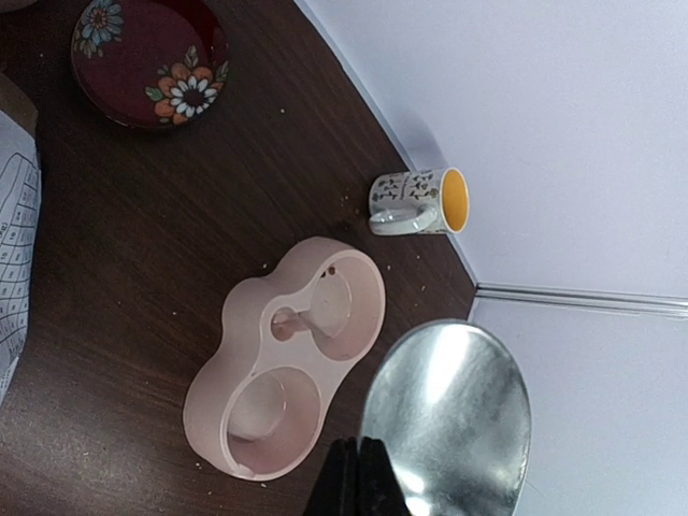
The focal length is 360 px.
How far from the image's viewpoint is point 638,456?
473 millimetres

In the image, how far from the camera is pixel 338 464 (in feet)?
0.25

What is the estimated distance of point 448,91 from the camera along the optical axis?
46.1 cm

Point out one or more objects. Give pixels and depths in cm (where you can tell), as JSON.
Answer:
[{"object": "scoop", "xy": [446, 419], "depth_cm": 12.7}, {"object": "bowl", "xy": [285, 376]}]

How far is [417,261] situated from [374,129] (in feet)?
0.77

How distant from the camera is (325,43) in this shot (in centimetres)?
42.7

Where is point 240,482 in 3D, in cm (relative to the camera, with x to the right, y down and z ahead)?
(-13.4, 25.1, 36.3)

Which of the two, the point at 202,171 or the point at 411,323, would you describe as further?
the point at 411,323

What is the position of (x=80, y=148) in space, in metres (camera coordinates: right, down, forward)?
(-0.227, -0.100, 0.230)

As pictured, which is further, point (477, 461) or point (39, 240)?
point (39, 240)

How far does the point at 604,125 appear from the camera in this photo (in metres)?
0.38

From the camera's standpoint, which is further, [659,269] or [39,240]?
[659,269]

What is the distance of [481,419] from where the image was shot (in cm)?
12.8

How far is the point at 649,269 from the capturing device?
1.793 ft

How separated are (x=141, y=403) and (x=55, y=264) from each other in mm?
147

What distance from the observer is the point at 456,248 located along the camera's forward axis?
749 millimetres

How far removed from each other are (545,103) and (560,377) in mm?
547

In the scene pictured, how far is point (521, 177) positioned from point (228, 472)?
57.7 centimetres
